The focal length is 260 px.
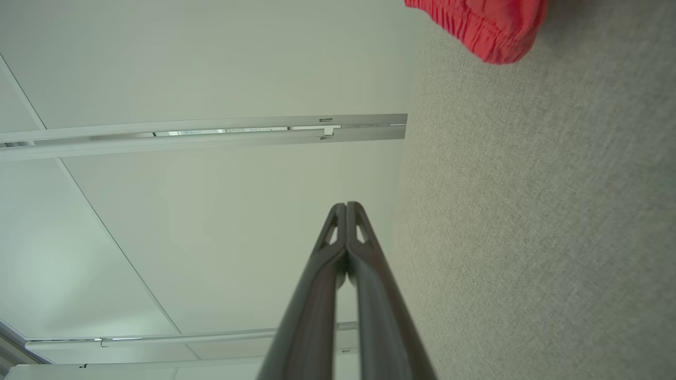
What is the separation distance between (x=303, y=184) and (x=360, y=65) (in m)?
0.36

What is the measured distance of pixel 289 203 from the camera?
0.81 m

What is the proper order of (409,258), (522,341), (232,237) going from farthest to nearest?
(232,237), (409,258), (522,341)

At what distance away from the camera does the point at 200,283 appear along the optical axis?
3.216ft

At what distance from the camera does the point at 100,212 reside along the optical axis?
77.2 centimetres

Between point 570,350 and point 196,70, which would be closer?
point 570,350

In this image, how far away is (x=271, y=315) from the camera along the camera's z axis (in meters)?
1.13

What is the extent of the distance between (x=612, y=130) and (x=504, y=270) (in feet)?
0.37

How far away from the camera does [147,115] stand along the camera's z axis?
63.8 cm

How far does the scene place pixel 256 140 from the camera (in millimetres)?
679

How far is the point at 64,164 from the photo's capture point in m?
0.68

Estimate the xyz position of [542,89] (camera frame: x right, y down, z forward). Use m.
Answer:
(0.118, -0.057, 0.146)

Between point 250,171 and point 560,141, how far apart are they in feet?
2.31

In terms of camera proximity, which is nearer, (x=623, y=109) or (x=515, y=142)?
(x=623, y=109)

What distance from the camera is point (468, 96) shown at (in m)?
0.22

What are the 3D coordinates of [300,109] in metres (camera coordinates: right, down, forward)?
(-0.093, -0.202, 0.657)

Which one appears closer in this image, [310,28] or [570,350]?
[570,350]

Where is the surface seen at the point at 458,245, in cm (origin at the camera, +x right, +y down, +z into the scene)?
(11.4, 5.3, 24.3)

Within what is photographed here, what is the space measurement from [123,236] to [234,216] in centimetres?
39.0

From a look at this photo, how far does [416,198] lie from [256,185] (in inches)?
21.30

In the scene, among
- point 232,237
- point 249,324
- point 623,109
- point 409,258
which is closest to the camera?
point 623,109

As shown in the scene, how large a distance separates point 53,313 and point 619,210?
169.9cm

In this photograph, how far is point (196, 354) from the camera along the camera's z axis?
4.151 ft
